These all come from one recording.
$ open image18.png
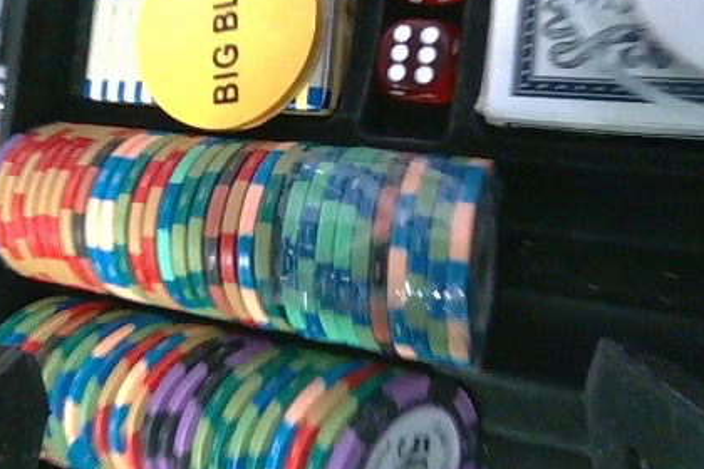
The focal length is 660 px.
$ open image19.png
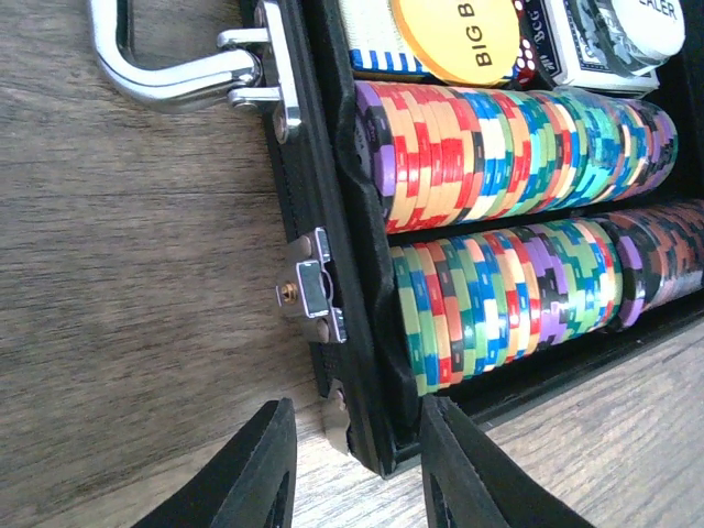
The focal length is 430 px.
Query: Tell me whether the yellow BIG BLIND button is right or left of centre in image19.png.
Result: Right.
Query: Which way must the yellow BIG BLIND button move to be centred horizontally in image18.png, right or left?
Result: Right.
